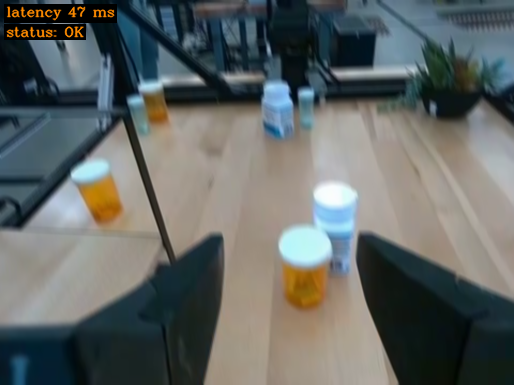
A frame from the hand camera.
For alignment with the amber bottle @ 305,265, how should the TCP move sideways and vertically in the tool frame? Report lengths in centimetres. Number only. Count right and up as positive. [2.1, -9.8]
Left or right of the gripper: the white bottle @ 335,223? right
